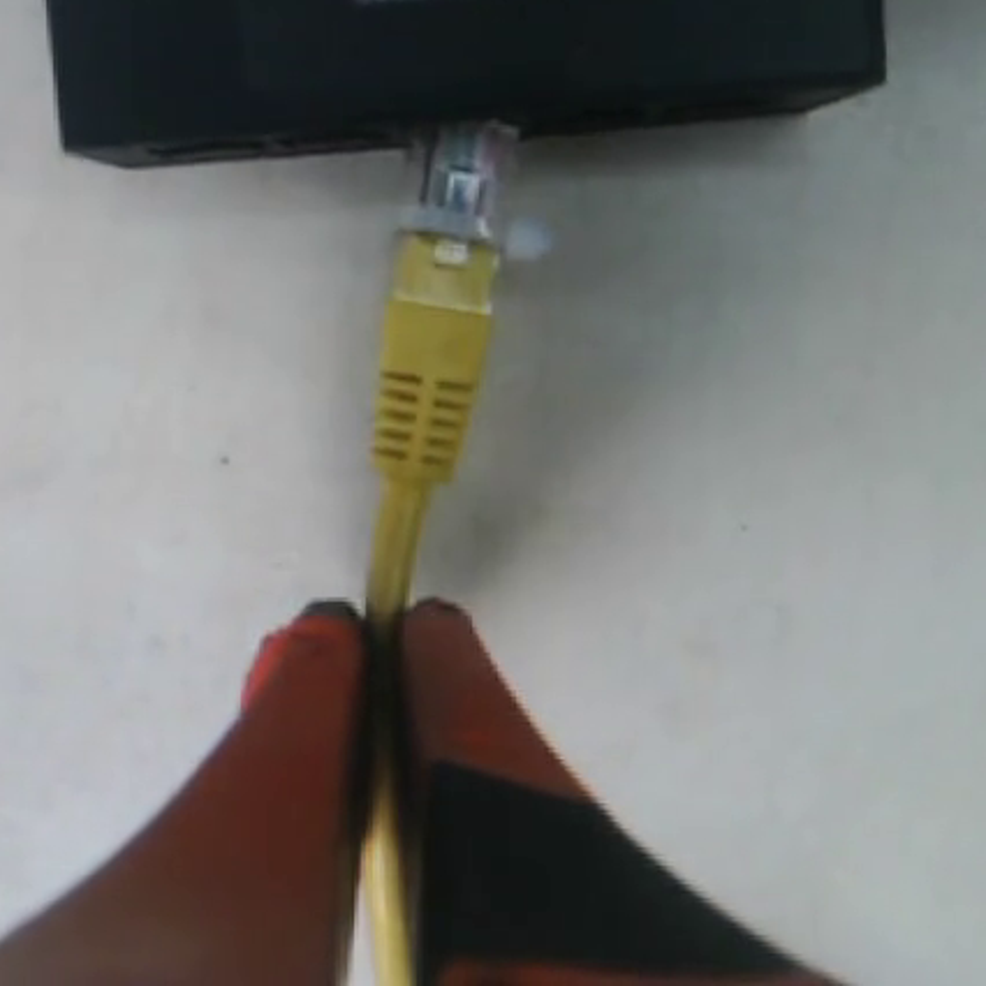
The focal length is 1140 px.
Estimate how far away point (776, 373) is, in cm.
13.7
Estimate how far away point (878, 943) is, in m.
0.14
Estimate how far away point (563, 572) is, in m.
0.14
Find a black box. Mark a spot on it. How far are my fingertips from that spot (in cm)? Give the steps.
Where the fingertips would meet: at (391, 682), depth ≈ 12.0 cm
Black box: at (244, 15), depth ≈ 11.0 cm
Ahead = object depth - fingertip depth = 11.0 - 12.0 = -1.0 cm
Right of the fingertips ≈ -1.4 cm
Down from the fingertips ≈ -6.7 cm
Distance = √(ahead² + right² + down²) = √((-1.0)² + (-1.4)² + (-6.7)²) = 6.9 cm
